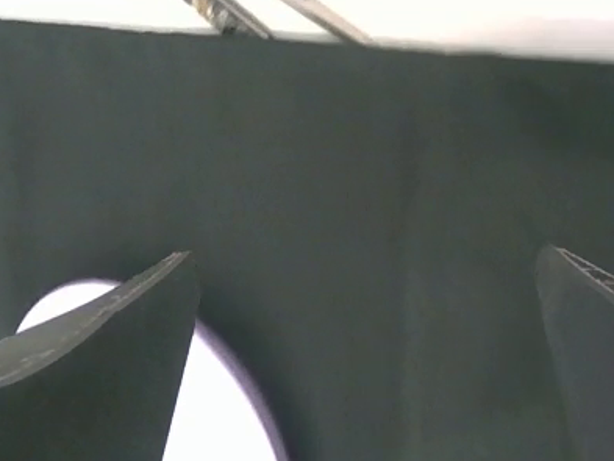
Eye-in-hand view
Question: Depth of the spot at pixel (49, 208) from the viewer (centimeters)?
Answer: Its depth is about 36 centimeters.

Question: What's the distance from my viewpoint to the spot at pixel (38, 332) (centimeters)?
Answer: 10 centimeters from the camera.

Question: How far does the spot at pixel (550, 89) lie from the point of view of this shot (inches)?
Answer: The camera is 8 inches from the spot at pixel (550, 89).

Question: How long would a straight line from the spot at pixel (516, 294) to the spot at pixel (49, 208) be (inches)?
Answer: Somewhere around 10 inches.

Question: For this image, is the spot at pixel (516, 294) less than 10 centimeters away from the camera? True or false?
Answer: false

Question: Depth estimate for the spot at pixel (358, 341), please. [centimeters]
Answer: Approximately 26 centimeters.

